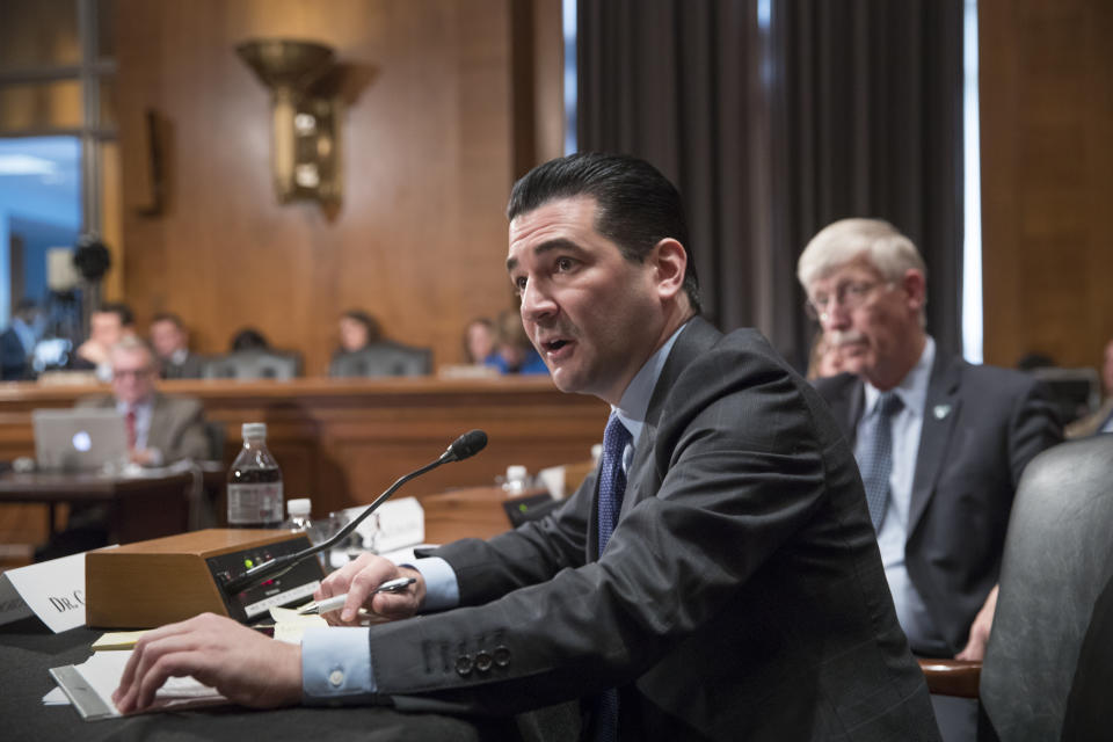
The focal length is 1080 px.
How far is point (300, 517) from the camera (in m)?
2.05
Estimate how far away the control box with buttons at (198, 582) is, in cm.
149.0
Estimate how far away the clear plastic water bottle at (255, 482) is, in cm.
231.1
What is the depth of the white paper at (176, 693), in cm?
114.6
